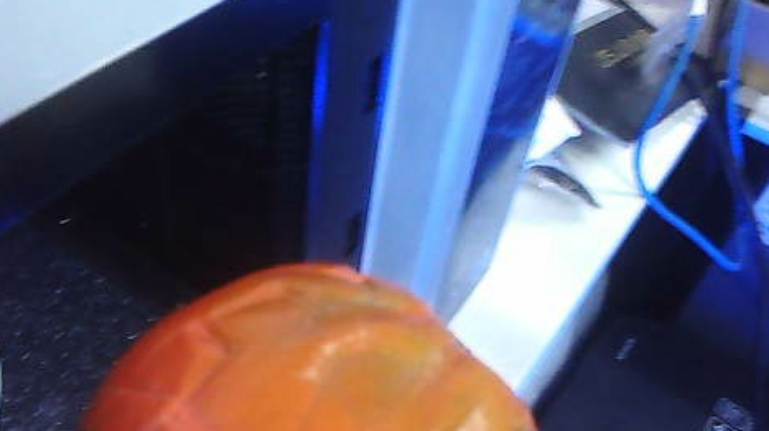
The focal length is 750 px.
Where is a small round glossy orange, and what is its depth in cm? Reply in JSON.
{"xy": [303, 412], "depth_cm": 9.4}
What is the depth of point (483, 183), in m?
0.31
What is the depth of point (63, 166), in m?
0.14
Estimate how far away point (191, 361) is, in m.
0.10
